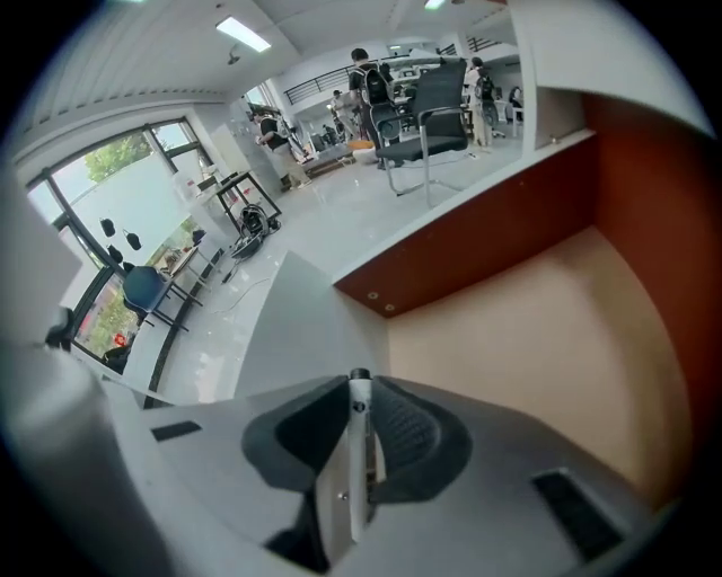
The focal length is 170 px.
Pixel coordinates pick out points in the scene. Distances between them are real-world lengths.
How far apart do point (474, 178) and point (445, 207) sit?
1.87m

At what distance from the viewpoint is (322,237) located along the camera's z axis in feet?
4.45

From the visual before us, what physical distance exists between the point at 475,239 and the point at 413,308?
109 millimetres

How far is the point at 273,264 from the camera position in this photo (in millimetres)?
1366

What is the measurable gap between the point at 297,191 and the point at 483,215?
360.9cm

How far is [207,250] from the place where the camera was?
1924 mm

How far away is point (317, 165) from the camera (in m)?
3.24

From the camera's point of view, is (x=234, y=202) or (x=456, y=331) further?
(x=234, y=202)

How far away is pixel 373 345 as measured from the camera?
192 millimetres

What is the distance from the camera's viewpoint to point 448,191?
4.066 feet

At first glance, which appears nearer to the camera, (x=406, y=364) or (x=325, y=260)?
(x=406, y=364)

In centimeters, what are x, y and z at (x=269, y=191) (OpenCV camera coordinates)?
(-190.9, -208.1, 293.2)

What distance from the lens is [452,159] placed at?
1.71 metres

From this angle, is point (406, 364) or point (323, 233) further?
point (323, 233)

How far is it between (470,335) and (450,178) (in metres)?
1.87

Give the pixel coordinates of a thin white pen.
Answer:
(358, 450)

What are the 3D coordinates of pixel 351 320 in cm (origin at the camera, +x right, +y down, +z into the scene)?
(-1.2, 3.0, 18.0)

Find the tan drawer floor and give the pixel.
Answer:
(531, 327)

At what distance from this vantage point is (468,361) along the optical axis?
0.14 meters
